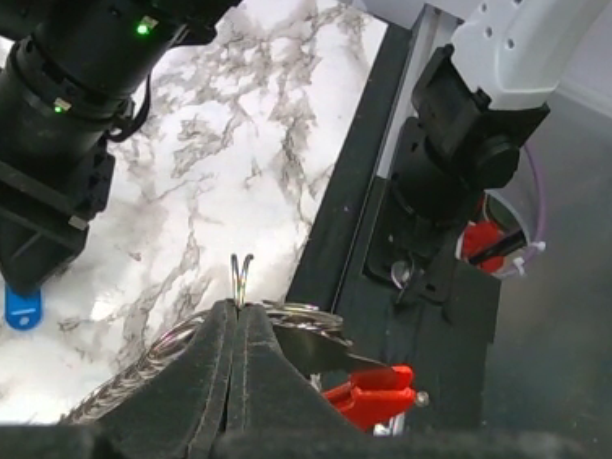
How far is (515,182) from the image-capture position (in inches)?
24.44

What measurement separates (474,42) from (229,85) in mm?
234

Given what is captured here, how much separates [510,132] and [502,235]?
145mm

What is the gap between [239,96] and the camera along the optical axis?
568 mm

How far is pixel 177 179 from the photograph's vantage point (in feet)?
1.611

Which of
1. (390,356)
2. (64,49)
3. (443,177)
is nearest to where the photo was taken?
(64,49)

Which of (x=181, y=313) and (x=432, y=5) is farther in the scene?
(x=432, y=5)

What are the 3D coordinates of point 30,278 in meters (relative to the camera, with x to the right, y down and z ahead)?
(-0.164, 0.029, 0.368)

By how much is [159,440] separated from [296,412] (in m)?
0.019

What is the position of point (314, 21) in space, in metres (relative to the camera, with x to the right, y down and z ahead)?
(0.008, -0.219, 0.674)

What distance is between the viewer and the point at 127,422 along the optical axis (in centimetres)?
7.9

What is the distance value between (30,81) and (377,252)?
297 millimetres

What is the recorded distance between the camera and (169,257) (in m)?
0.447

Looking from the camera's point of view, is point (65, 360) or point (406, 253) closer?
point (65, 360)

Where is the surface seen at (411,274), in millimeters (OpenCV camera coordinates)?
(81, 36, 501)

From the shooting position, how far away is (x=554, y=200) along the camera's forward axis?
626 mm

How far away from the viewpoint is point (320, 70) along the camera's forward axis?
62.9cm

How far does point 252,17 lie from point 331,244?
0.276 metres

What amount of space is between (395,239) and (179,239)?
173 mm

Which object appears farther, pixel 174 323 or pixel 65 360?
pixel 174 323

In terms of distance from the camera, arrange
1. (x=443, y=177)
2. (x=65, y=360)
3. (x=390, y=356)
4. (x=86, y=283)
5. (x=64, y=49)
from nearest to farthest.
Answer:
(x=64, y=49) → (x=65, y=360) → (x=86, y=283) → (x=390, y=356) → (x=443, y=177)

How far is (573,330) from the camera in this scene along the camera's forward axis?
1.758 feet

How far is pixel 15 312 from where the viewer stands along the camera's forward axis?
37.6 cm
